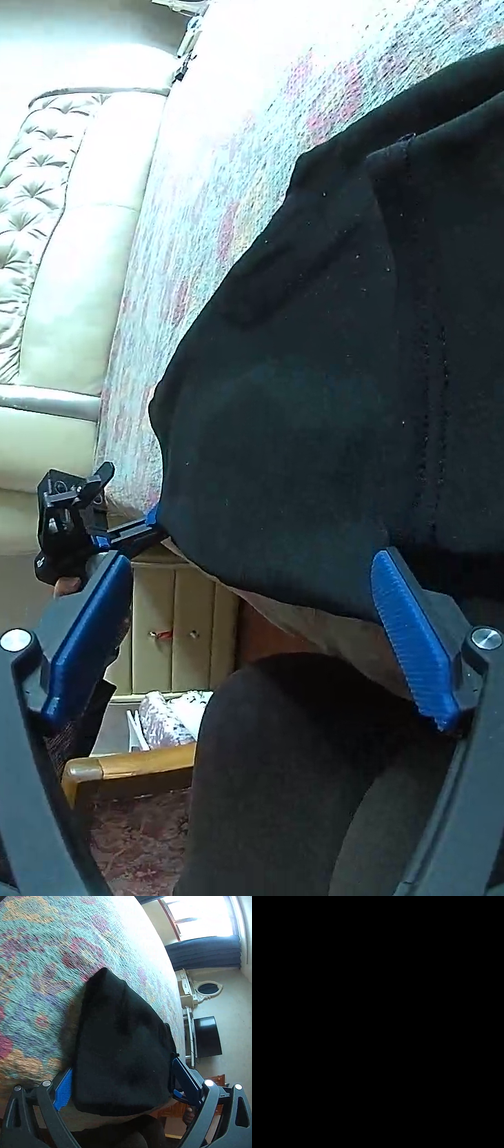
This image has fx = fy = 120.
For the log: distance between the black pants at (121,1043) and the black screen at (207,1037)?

about 2203mm

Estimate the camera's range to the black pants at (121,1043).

about 132mm

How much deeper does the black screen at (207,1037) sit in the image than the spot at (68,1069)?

about 1678mm

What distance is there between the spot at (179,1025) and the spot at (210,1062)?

about 1705mm

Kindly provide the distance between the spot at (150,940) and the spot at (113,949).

about 521mm

